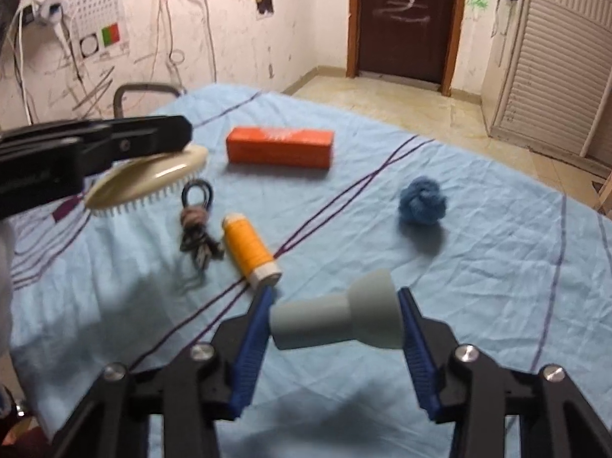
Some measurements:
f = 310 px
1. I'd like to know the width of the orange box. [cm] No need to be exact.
3
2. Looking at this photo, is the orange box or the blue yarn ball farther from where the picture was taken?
orange box
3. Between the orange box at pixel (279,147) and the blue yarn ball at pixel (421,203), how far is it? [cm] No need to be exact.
12
